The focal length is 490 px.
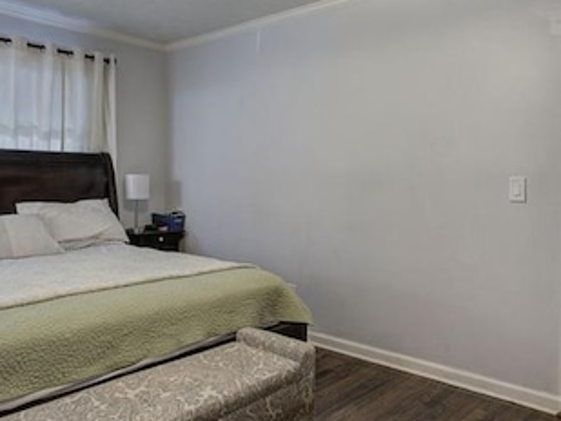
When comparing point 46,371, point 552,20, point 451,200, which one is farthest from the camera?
point 451,200

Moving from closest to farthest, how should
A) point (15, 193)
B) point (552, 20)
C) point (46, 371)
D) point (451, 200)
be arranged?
point (46, 371) < point (552, 20) < point (451, 200) < point (15, 193)

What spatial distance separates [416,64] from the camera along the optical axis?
291 centimetres

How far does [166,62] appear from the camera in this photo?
15.7ft

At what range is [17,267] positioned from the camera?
2.82 metres

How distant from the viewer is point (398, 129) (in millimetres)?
3040

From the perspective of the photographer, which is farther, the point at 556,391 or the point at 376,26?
the point at 376,26

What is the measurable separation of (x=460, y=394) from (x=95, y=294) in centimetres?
198

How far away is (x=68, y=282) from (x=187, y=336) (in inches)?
25.3

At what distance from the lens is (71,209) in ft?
12.1

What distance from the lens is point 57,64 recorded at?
4030 mm

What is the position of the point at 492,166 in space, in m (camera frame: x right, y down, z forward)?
(1.20, -0.25, 2.62)

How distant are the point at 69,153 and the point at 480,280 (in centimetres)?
324

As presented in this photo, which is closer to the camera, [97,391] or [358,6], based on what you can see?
[97,391]

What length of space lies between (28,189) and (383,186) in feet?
8.48

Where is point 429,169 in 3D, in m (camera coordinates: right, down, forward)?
(0.92, -0.25, 2.90)

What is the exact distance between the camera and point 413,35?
292cm

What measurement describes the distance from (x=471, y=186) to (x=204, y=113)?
254 cm

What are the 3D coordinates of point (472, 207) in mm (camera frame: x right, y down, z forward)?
(1116, -20, 2721)

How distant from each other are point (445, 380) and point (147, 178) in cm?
292

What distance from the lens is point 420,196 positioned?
2.95m

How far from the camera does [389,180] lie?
311 cm

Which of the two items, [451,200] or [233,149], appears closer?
[451,200]
